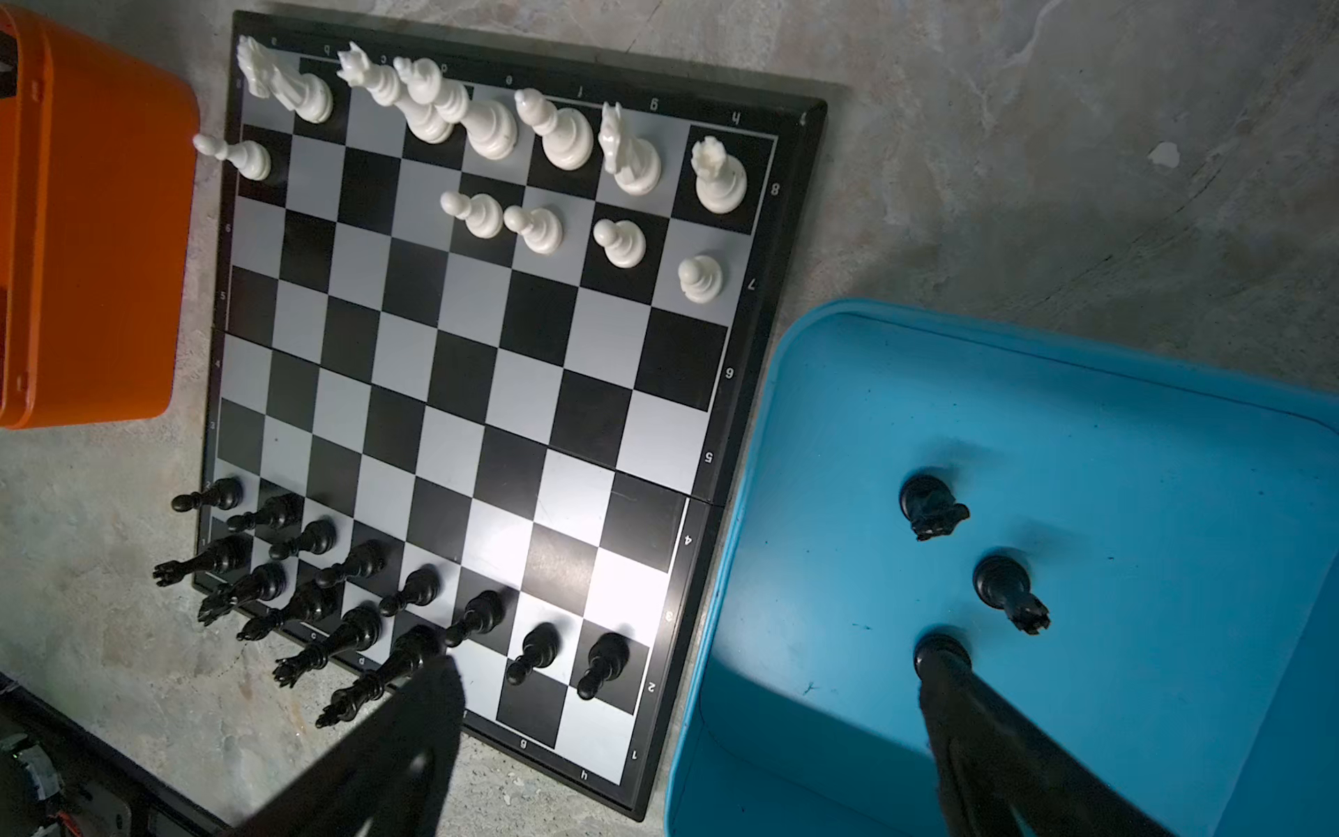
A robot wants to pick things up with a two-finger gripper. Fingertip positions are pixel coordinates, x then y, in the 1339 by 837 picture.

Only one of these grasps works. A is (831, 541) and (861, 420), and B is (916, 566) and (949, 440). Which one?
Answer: B

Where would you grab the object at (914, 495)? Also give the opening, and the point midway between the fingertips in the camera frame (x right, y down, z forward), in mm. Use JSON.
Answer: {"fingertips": [[905, 451], [944, 543]], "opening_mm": 34, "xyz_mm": [86, 29, 172]}

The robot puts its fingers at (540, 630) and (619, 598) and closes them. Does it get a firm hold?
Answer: No

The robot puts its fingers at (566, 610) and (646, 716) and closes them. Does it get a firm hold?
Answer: Yes

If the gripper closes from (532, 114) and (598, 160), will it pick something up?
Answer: Yes

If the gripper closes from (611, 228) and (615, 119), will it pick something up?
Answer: No

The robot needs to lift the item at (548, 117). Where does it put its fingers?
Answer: [[538, 193], [598, 81]]

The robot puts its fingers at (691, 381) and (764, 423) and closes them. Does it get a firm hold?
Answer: No

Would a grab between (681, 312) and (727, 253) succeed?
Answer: Yes

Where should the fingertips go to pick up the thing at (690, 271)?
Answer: [[668, 257], [738, 301]]

